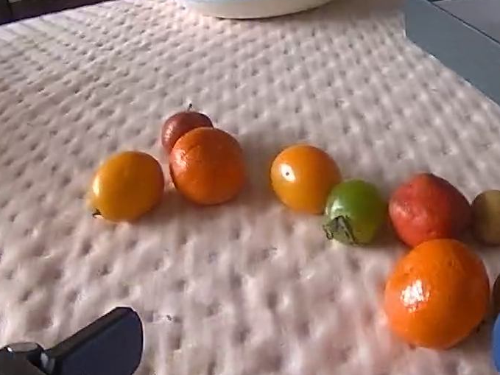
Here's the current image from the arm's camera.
Along the camera's left-right direction, which way would the green round fruit at (356, 207) have to move to get closer to the tangerine at (438, 290): left or right? Answer in JSON.
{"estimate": "right"}
If a sheet were pulled sideways across the picture so it covered the tangerine at (438, 290) before the green round fruit at (356, 207), which side would it come from, right or left? Answer in JSON.
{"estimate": "right"}
